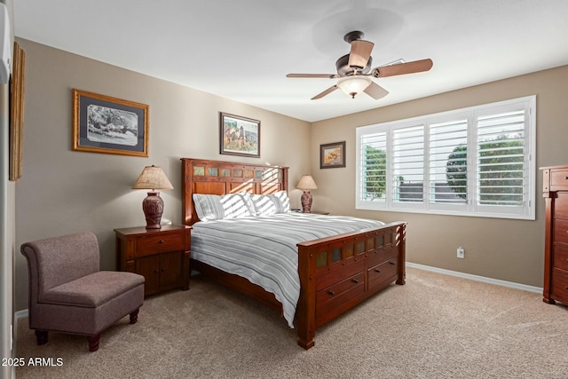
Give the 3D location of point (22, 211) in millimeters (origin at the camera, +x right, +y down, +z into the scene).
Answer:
(-2544, 216, 2713)

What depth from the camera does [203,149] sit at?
4.20 meters

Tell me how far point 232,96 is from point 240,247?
2.59 metres

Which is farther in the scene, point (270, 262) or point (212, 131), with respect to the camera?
point (212, 131)

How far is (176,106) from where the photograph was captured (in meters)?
3.87

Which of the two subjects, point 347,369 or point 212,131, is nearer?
point 347,369

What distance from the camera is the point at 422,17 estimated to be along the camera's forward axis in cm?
233

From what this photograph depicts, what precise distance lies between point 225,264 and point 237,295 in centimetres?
50

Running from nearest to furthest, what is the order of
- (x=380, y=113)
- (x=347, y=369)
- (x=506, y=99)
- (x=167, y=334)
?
(x=347, y=369) → (x=167, y=334) → (x=506, y=99) → (x=380, y=113)

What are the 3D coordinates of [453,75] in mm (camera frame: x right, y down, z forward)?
(2143, -1443, 3514)

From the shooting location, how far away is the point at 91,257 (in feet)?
8.47

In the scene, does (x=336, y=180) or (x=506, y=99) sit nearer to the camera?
(x=506, y=99)

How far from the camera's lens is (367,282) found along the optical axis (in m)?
2.92

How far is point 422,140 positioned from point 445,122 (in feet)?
1.29

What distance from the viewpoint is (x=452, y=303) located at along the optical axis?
300 cm

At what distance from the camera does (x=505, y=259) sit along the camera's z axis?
142 inches

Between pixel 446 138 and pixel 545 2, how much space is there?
2131mm

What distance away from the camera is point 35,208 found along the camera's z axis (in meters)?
2.78

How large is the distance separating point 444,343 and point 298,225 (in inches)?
65.8

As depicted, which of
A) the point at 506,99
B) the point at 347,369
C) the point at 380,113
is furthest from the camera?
the point at 380,113

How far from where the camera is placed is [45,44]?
2.83 meters

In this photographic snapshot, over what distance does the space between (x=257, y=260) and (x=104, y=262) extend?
77.6 inches

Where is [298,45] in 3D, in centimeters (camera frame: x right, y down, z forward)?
(15, -145, 281)
